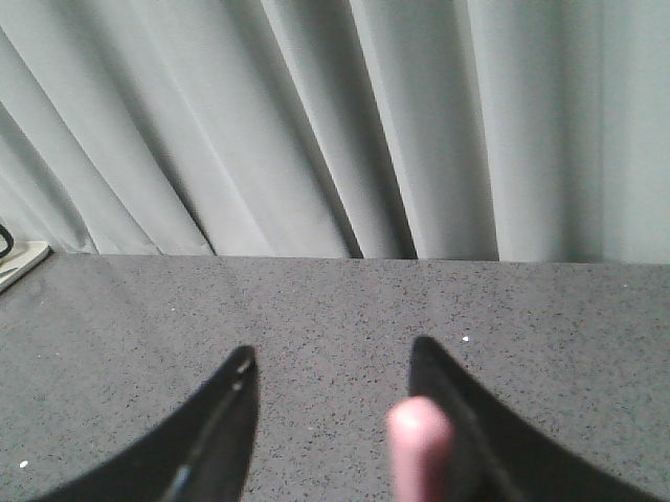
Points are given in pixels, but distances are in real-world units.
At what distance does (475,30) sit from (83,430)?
0.469 m

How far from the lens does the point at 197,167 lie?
59.6 centimetres

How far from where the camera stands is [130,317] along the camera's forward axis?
23.78 inches

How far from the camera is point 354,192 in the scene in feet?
1.723

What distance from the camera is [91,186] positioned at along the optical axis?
67.6 centimetres

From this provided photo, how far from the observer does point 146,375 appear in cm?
50.5

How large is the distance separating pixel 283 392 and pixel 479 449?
1.239 feet

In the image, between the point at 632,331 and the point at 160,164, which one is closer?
the point at 632,331

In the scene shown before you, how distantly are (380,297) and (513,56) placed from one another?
23.7cm

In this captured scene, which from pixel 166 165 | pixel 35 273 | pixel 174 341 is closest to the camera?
pixel 174 341

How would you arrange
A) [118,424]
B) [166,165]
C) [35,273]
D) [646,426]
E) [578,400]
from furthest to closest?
[35,273], [166,165], [118,424], [578,400], [646,426]

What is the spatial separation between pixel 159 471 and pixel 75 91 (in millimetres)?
592

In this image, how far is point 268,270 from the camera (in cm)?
59.5

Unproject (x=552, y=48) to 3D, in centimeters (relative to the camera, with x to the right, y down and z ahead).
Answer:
(16.3, -14.0, 38.4)

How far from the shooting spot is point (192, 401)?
8.7 cm

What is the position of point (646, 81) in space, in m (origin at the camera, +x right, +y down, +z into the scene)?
(0.222, -0.112, 0.367)

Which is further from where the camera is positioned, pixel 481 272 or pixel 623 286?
pixel 481 272

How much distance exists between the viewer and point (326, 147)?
500 millimetres

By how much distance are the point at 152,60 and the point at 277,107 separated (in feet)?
0.454

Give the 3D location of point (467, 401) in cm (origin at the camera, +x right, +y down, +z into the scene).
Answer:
(2.2, 2.6, 8.5)

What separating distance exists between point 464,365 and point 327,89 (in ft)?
0.874

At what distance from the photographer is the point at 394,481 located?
0.337 metres

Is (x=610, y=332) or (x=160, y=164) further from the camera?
(x=160, y=164)
